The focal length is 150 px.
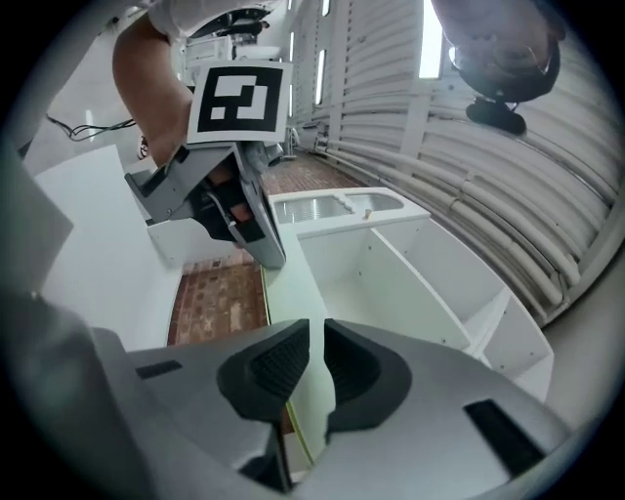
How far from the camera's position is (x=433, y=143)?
1.050 metres

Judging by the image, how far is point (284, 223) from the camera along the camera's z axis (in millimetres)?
416

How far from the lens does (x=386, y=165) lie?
1529 millimetres

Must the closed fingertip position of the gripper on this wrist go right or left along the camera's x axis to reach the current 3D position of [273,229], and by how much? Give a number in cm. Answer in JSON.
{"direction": "left", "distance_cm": 3.8}

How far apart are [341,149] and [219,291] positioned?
2.771m

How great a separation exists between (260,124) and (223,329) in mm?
632

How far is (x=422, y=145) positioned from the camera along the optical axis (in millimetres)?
1168

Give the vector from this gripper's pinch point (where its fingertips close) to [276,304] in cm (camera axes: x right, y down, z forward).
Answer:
(-3.1, 0.0, 2.8)

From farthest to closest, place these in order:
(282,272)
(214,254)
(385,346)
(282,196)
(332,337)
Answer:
(214,254) → (282,196) → (282,272) → (332,337) → (385,346)

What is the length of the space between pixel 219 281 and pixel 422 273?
3.082 ft

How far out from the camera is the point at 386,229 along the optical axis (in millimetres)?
472

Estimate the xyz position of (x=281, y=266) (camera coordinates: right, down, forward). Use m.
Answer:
(-0.040, 0.019, 0.169)

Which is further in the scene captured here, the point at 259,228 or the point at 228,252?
the point at 228,252

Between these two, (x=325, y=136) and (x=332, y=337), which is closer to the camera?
(x=332, y=337)

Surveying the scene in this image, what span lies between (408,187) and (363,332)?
1.548 meters

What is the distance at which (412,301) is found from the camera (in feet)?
1.023

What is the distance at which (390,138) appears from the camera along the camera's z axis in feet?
5.001

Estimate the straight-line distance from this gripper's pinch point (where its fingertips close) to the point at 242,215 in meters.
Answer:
0.098

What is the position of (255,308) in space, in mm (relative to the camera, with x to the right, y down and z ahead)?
(-241, 233, 541)

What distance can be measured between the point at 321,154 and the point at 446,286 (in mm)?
3404

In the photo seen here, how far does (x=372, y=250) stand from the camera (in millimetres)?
437

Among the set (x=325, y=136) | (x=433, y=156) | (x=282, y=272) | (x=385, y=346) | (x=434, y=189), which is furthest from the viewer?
(x=325, y=136)

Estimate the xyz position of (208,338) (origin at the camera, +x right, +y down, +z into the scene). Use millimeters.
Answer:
(-401, 332, 430)

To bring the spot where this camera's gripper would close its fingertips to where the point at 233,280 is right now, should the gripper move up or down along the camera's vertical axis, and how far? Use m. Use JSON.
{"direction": "down", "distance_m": 0.093}

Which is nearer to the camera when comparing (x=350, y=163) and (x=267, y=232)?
(x=267, y=232)

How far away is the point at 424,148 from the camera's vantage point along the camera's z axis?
1.159 meters

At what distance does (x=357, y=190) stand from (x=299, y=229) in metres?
0.415
